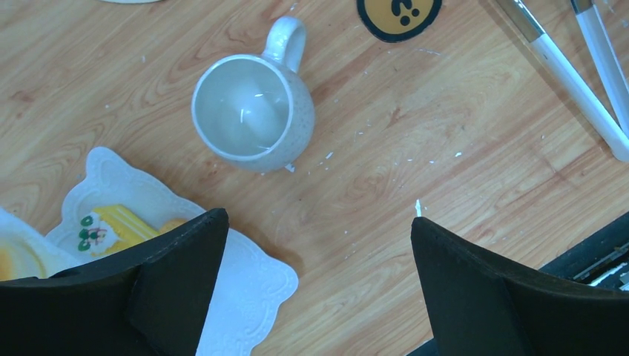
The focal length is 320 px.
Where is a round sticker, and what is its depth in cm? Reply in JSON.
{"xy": [396, 18], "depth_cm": 30.8}
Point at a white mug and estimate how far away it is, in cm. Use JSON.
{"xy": [252, 100], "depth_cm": 31.2}
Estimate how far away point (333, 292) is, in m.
0.328
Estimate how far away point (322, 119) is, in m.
0.320
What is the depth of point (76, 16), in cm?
33.6
